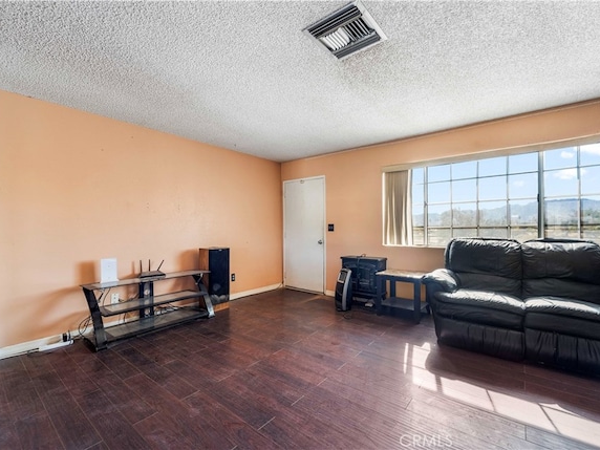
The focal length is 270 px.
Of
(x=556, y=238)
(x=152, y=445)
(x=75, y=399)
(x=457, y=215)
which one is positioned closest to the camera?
(x=152, y=445)

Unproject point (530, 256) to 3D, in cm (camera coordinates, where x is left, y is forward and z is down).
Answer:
(-249, 283, 34)

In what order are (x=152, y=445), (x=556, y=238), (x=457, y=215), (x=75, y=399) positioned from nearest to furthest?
(x=152, y=445)
(x=75, y=399)
(x=556, y=238)
(x=457, y=215)

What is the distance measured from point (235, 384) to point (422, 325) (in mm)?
2308

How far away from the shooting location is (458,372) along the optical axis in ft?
7.15

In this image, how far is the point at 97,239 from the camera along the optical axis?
3.21 metres

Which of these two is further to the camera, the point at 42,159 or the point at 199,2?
the point at 42,159

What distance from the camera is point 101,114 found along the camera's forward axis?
323 cm

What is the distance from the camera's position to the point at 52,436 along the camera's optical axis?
163 centimetres

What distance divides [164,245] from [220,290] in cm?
100

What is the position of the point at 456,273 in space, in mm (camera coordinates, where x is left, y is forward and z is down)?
(-1918, 3221, 586)

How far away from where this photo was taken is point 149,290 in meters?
3.55

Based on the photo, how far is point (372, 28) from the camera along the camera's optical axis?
1780 mm

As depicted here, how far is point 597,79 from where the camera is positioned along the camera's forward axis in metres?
2.34

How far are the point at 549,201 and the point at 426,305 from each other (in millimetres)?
1899

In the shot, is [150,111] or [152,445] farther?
[150,111]

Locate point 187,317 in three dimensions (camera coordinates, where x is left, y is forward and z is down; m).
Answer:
(1.43, 3.50, 1.18)

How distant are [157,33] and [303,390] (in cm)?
270

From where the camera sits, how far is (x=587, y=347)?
2047mm

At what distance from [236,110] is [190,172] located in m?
1.48

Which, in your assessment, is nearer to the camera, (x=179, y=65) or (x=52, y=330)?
(x=179, y=65)

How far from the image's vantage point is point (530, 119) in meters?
3.07

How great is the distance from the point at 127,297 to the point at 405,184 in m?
4.06
